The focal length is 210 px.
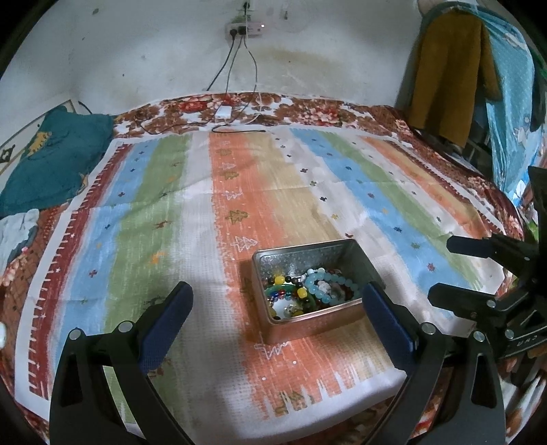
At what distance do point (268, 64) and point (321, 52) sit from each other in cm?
31.9

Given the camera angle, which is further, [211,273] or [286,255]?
[211,273]

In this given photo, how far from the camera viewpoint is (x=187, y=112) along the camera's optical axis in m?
0.80

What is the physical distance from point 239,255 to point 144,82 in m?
1.07

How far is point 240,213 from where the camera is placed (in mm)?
392

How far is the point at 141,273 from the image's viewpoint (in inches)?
10.34

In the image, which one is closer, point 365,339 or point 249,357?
point 249,357

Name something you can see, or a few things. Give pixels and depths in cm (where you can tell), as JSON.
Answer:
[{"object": "metal tin", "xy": [318, 321], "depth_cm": 20.3}, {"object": "green bangle", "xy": [274, 291]}, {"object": "striped cloth", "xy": [171, 212], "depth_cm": 36.7}, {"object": "light blue bead bracelet", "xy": [325, 285]}]

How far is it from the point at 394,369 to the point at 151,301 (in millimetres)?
326

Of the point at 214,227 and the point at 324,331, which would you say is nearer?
the point at 324,331

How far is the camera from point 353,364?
198 mm

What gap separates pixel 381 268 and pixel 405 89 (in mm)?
1525

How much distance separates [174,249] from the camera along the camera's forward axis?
0.31 m

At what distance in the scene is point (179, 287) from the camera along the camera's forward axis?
0.327ft

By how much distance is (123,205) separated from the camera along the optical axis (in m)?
0.37

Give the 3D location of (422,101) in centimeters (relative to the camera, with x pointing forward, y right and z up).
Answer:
(90.7, 91.0, 78.2)

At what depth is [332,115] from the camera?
0.96 metres

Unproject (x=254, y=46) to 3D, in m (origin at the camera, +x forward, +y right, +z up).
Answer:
(0.770, -0.116, 0.902)
